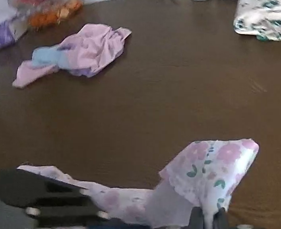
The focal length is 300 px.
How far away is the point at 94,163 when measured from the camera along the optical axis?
15.29 inches

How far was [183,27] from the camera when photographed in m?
0.580

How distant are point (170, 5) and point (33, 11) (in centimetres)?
48.0

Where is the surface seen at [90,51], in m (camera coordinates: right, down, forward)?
(-0.099, -0.121, 0.567)

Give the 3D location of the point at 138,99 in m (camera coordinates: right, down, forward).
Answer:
(-0.004, -0.022, 0.452)

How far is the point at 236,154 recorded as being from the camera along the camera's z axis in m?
0.140

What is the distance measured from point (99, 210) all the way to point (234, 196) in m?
0.134

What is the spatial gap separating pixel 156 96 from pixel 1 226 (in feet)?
0.961

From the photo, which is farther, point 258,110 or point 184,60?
point 184,60

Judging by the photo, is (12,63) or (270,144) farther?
(12,63)

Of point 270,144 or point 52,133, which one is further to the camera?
point 52,133

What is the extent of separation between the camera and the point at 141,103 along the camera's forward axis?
1.452ft

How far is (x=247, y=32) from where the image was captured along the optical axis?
471 mm

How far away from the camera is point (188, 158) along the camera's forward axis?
6.19 inches

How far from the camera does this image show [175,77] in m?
0.459

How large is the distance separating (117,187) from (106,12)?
595 mm

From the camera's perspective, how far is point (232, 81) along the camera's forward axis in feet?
1.334
